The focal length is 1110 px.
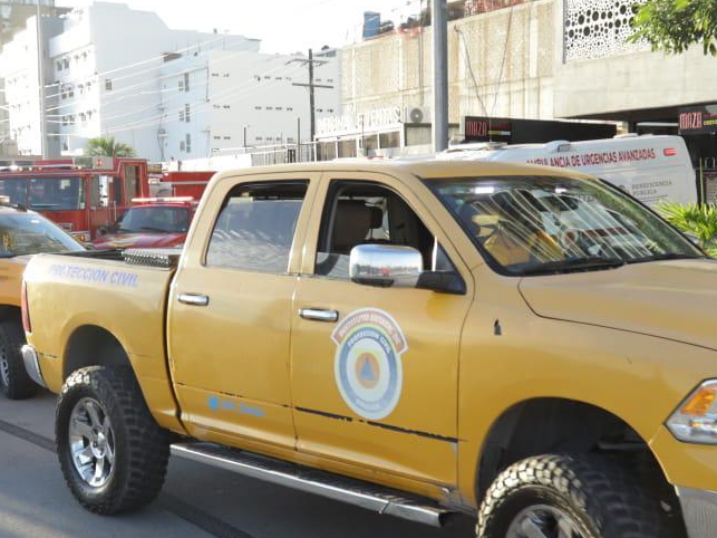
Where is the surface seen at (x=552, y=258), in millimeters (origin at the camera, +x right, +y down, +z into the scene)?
(824, -42, 4730)

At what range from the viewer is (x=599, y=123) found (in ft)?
106

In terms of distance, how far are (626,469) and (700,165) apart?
2706 cm

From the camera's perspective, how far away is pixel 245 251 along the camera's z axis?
561cm

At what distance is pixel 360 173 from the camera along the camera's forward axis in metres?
5.19

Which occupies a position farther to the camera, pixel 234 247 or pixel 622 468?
pixel 234 247

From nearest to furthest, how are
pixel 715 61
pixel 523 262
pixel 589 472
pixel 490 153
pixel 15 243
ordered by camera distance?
pixel 589 472 < pixel 523 262 < pixel 15 243 < pixel 490 153 < pixel 715 61

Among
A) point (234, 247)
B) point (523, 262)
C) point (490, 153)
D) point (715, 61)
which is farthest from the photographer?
point (715, 61)

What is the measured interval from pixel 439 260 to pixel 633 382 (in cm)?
113

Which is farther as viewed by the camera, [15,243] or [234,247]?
[15,243]

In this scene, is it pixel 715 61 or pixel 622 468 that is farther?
pixel 715 61

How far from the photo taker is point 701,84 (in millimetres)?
28448

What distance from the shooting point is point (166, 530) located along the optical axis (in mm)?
6066

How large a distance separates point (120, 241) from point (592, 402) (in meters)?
16.2

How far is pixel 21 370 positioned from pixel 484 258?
678cm

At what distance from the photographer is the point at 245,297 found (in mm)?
5433

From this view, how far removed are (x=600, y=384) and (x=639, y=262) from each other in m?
1.05

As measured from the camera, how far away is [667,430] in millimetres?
3770

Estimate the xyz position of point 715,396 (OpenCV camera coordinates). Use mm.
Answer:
(1194, 430, 3710)

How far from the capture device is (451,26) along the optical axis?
4210 centimetres

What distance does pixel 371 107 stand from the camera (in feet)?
153

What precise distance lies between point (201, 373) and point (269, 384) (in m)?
0.56

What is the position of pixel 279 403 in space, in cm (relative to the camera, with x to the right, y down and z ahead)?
(-38, 64, 524)
